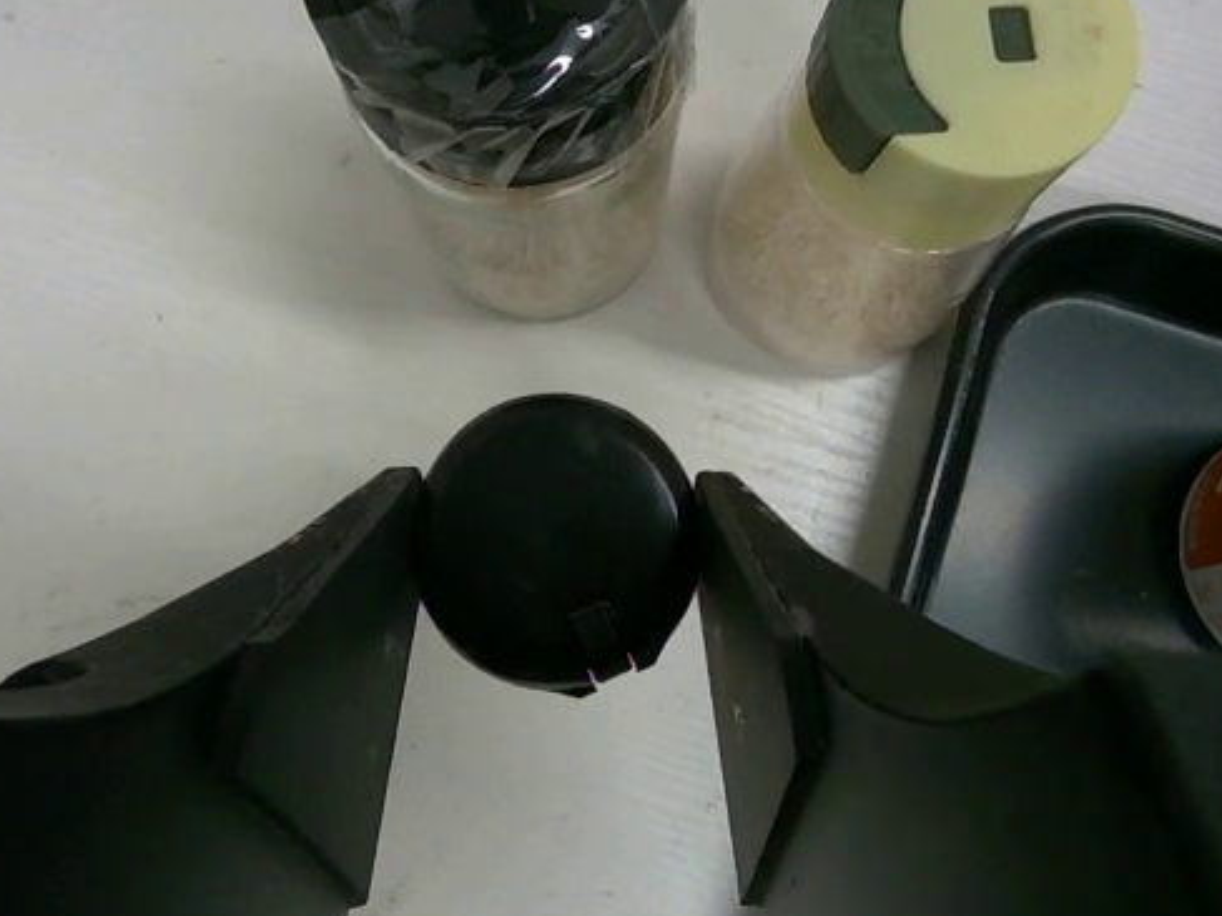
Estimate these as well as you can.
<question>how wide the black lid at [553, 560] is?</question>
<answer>4 centimetres, roughly.</answer>
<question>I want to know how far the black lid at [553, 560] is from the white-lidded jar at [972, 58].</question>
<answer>Estimated: 10 centimetres.</answer>
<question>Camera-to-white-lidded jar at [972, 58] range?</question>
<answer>That's 15 centimetres.</answer>
